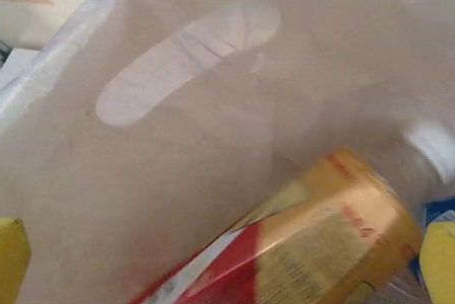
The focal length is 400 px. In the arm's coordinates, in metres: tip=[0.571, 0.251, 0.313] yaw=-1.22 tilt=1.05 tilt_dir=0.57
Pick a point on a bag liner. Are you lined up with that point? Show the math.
Bag liner: at (200, 137)
Spot straight below the gripper: (304, 283)
Error right in the image ≈ -0.042 m
Error up in the image ≈ 0.069 m
Image right, in the arm's axes = (cos(yaw), sin(yaw)) = (cos(-1.22), sin(-1.22)) = (0.344, -0.939)
Image up, in the arm's axes = (-sin(yaw), cos(yaw)) = (0.939, 0.344)
Move = error right * image right + error up * image up = -0.042 * (0.344, -0.939) + 0.069 * (0.939, 0.344) = (0.050, 0.063) m
New position = tip + move = (0.571, 0.251) + (0.050, 0.063) = (0.621, 0.314) m
Distance to move = sqrt(0.050^2 + 0.063^2) = 0.080 m
Lined up (within 0.02 m)? 0.080 >= 0.02, so no
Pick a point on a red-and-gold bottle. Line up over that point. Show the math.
Red-and-gold bottle: at (322, 263)
Spot straight below the gripper: (304, 283)
Error right in the image ≈ 0.008 m
Error up in the image ≈ 0.008 m
Image right, in the arm's axes = (cos(yaw), sin(yaw)) = (cos(-1.22), sin(-1.22)) = (0.344, -0.939)
Image up, in the arm's axes = (-sin(yaw), cos(yaw)) = (0.939, 0.344)
Move = error right * image right + error up * image up = 0.008 * (0.344, -0.939) + 0.008 * (0.939, 0.344) = (0.010, -0.005) m
New position = tip + move = (0.571, 0.251) + (0.010, -0.005) = (0.581, 0.246) m
Distance to move = sqrt(0.010^2 + (-0.005)^2) = 0.011 m
Lined up before the move (within 0.02 m)? 0.011 < 0.02, so yes
